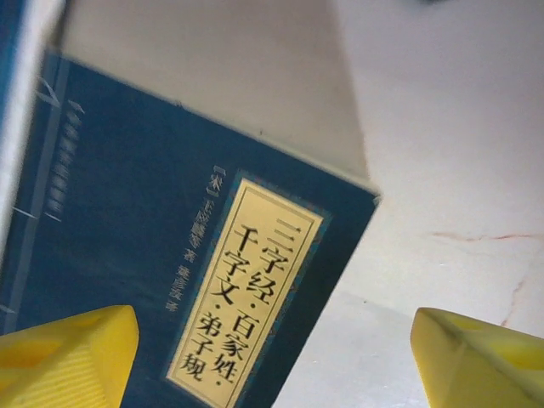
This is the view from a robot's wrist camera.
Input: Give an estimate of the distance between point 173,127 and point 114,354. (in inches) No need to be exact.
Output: 3 inches
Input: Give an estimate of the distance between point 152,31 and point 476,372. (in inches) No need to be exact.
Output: 5 inches
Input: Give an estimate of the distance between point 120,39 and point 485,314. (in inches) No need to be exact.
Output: 7 inches
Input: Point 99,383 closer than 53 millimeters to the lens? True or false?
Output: False
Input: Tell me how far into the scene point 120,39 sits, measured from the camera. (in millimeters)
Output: 123 millimeters
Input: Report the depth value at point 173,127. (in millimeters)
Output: 117 millimeters
